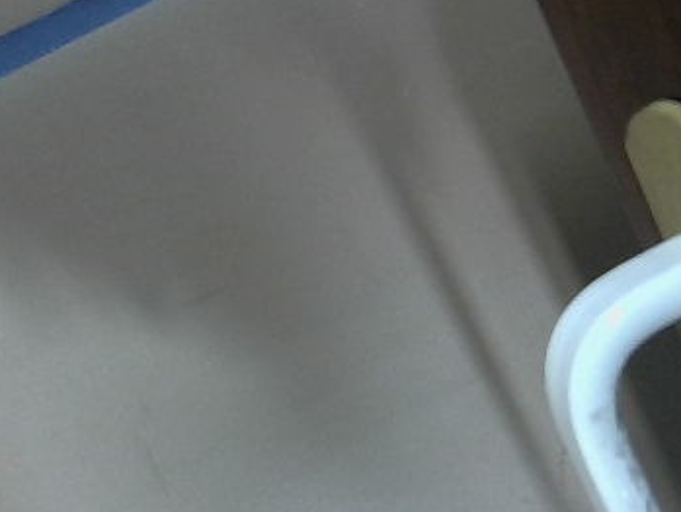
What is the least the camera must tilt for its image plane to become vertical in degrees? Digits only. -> 79
